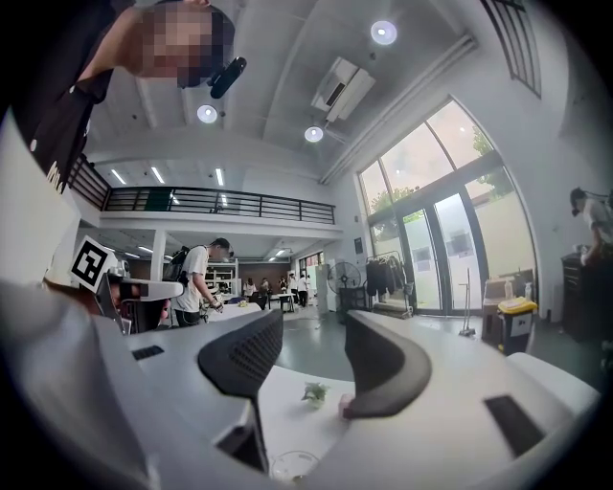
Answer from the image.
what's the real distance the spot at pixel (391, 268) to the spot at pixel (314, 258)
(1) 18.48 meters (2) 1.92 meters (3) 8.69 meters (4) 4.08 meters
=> (4)
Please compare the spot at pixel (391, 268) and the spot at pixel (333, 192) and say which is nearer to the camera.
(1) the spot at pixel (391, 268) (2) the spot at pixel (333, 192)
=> (1)
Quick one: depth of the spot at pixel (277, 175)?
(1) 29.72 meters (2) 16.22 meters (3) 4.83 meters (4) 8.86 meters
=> (3)
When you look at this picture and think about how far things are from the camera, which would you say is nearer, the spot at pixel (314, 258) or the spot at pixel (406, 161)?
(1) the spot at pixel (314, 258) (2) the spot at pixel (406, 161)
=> (2)
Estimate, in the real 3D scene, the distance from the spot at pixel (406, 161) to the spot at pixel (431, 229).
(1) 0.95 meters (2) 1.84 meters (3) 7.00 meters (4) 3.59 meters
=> (2)
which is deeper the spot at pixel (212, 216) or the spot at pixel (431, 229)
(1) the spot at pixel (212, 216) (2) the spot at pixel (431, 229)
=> (1)
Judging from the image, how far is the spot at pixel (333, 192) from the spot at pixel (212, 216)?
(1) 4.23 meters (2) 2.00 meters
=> (1)
